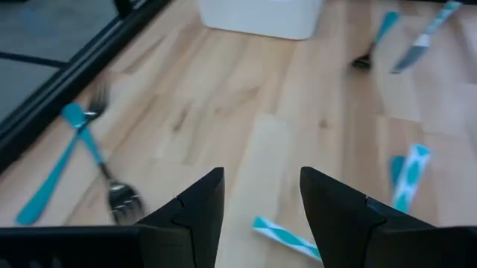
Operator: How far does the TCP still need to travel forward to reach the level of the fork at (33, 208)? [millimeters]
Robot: 83 millimeters
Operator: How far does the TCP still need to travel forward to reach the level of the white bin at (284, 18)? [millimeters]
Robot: 275 millimeters
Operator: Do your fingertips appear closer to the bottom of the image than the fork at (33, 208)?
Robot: No
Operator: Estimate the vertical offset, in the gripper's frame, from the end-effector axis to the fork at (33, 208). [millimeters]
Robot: Down: 79 millimeters
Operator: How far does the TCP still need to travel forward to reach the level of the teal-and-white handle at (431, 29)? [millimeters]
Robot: 302 millimeters
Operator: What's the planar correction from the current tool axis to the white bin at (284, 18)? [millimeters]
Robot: Right: 50 millimeters; up: 95 millimeters
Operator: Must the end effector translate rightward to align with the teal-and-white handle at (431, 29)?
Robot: Yes
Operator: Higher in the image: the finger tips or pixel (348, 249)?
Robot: The finger tips
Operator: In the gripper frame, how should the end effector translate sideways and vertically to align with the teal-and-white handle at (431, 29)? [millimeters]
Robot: Right: 278 millimeters; up: 85 millimeters
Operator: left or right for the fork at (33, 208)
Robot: Left
